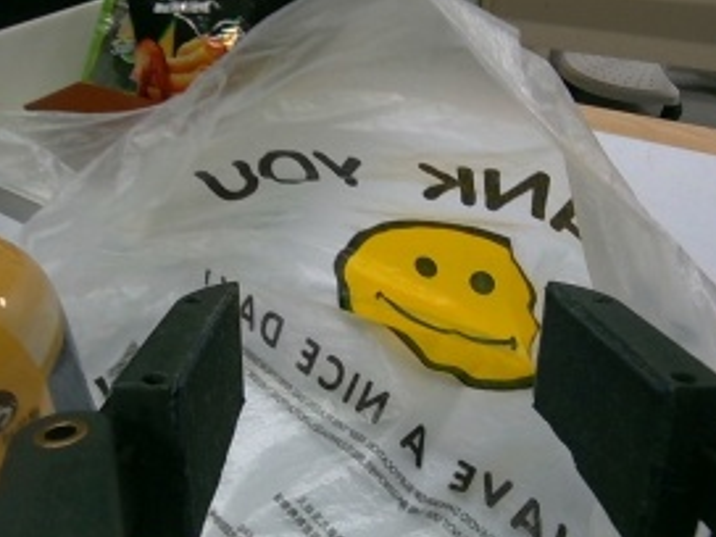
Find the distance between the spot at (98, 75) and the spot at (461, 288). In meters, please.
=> 0.392 m.
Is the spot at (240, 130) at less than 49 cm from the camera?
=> Yes.
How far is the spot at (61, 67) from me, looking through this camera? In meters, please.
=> 0.496 m.
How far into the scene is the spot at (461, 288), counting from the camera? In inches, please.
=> 10.2 in.
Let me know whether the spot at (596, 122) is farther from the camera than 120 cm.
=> No.
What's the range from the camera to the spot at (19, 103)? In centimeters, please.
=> 47.4 cm.
